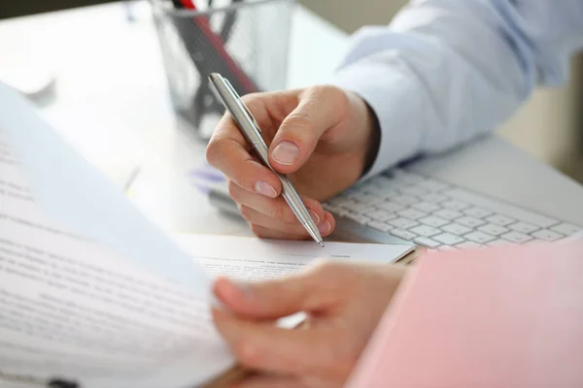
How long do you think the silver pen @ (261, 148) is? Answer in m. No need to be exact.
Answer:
Probably 0.13 m.
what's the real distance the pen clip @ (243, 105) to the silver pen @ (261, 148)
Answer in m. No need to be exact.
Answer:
Just about 0.03 m.
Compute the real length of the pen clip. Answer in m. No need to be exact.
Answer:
Approximately 0.04 m.
